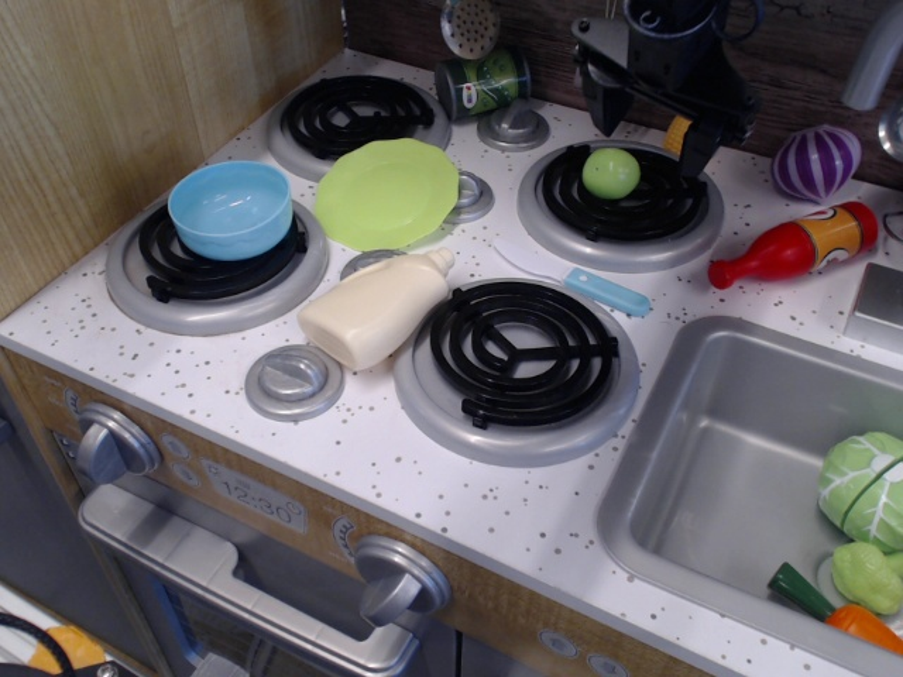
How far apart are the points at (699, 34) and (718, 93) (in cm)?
4.7
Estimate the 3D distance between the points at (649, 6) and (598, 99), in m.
0.09
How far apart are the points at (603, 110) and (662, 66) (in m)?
0.07
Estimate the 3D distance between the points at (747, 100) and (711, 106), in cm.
1.7
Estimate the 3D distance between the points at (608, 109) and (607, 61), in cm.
3.9
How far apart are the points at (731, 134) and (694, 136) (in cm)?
1.8
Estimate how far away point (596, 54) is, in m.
0.44
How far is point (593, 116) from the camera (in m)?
0.48
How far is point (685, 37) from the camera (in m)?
0.38
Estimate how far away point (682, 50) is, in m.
0.39
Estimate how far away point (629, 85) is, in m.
0.45
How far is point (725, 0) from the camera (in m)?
0.36
